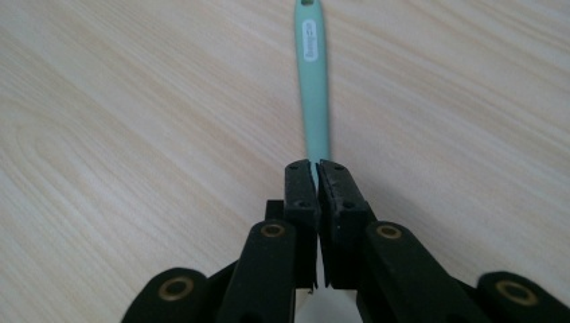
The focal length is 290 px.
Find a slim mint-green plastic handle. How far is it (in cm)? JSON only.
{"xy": [309, 23], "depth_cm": 15.5}
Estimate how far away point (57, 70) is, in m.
0.168
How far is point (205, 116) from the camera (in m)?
0.154
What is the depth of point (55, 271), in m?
0.143
